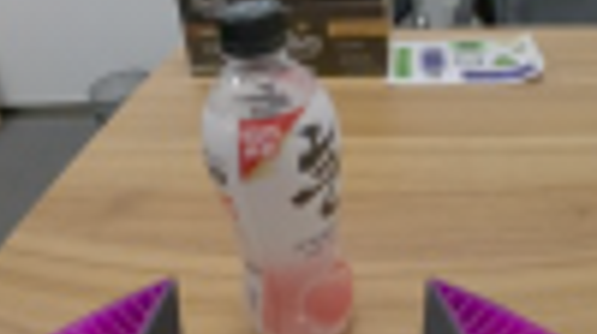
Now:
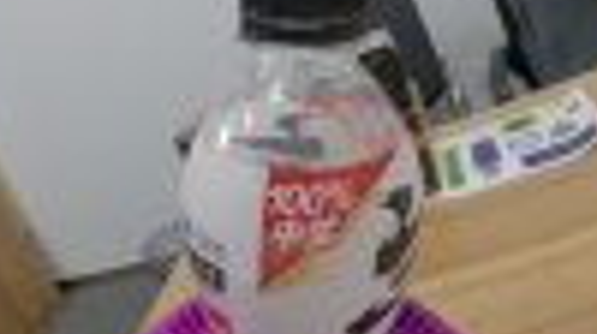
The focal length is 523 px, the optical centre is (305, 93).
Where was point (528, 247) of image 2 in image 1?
[448, 135]
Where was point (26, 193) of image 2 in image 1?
out of view
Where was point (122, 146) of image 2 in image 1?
out of view
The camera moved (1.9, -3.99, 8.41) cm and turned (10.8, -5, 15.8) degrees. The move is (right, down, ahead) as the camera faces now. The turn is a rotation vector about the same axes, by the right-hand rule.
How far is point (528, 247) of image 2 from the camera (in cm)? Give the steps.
In image 1: (448, 135)
Lens distortion: too large to triangulate
Estimated depth ≈ 38.9 cm
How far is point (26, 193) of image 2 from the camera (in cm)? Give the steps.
In image 1: out of view, so can't triangulate
Estimated depth ≈ 212.0 cm
